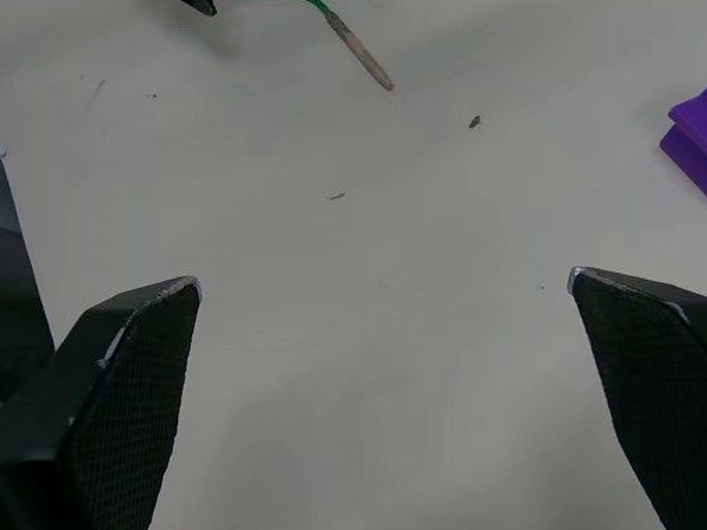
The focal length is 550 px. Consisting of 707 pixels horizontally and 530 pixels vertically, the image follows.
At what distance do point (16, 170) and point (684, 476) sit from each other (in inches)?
8.65

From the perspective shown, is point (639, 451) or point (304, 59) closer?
point (639, 451)

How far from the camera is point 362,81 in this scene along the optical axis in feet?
0.713

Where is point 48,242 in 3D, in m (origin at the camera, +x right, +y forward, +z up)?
(-0.104, 0.180, 0.008)

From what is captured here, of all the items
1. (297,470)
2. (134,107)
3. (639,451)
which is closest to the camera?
(639,451)

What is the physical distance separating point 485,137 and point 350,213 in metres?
0.060

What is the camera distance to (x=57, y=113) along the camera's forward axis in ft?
0.699

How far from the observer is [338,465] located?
0.413 feet

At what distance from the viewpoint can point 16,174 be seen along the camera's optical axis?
0.196 metres

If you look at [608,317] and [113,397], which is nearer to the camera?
[113,397]

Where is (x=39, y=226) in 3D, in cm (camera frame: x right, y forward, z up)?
(-10.9, 18.4, 1.3)

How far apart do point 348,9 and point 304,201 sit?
111 mm

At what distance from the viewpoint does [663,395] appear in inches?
3.03

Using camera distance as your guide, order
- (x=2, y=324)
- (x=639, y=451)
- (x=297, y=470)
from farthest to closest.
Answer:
(x=2, y=324), (x=297, y=470), (x=639, y=451)

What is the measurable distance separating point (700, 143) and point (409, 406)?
0.426ft

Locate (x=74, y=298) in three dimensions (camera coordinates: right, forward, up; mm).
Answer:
(-87, 167, -10)

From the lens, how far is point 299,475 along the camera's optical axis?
0.121m

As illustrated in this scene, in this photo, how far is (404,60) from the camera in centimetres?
22.5

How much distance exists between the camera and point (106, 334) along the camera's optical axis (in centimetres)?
6.8

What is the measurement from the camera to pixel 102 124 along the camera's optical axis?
0.209m

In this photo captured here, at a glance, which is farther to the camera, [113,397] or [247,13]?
[247,13]

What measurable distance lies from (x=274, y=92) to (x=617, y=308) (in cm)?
16.5
